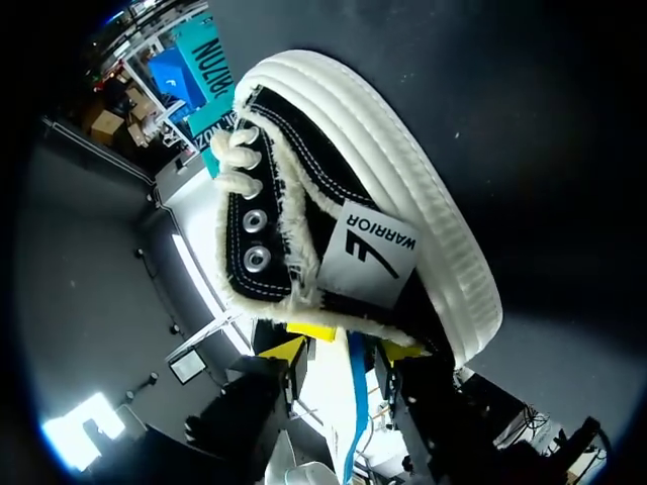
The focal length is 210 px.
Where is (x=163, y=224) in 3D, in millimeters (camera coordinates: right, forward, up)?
(-3000, 2739, 564)

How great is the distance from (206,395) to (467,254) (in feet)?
12.643

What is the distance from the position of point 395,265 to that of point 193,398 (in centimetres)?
364.4

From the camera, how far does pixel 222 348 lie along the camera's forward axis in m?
2.826

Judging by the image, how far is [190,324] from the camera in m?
2.766

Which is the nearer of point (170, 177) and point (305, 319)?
point (305, 319)

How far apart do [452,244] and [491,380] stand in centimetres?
15.2

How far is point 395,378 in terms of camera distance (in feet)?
0.219

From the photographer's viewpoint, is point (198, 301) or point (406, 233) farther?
point (198, 301)

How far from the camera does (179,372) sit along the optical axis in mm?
1216

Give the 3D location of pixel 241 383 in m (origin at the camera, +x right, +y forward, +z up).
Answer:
(-0.035, 0.063, -0.047)

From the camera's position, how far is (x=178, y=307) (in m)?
2.716

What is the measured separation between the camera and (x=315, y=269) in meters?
0.085

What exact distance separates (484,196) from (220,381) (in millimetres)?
3975

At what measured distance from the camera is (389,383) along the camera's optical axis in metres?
0.069

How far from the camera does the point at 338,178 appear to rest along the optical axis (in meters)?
0.084

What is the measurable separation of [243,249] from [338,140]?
62 millimetres

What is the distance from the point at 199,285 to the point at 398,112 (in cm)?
368.9

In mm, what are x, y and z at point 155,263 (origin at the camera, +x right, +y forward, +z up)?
(-3063, 2614, -97)

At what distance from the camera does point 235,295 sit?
0.082 meters

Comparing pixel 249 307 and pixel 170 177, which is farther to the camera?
pixel 170 177
